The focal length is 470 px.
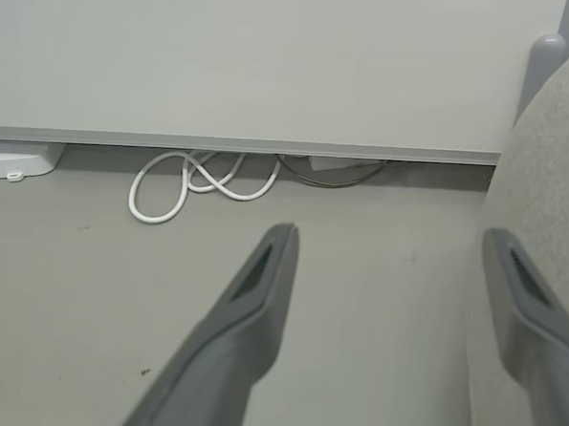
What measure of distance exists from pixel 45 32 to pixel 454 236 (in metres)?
0.54

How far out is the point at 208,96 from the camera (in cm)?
61.7

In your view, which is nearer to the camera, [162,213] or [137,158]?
[162,213]

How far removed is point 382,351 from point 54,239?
0.43m

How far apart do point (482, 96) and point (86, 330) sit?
0.51 meters

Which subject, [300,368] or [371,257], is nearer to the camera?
[300,368]

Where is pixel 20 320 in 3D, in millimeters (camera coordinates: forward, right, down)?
(555, -271, 113)

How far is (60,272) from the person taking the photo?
0.60 metres

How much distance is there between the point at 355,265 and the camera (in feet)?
1.84

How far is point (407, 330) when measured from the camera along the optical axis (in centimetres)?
47.9

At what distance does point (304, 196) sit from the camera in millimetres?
670

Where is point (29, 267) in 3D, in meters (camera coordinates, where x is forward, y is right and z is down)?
(0.616, -0.290, 0.064)

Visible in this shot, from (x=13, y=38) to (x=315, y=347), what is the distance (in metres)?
0.50

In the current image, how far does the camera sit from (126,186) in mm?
722

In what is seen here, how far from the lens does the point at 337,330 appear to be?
49.4 centimetres

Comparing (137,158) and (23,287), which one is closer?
(23,287)

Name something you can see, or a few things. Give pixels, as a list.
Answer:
- white cable [197,181]

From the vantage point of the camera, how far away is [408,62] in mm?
529
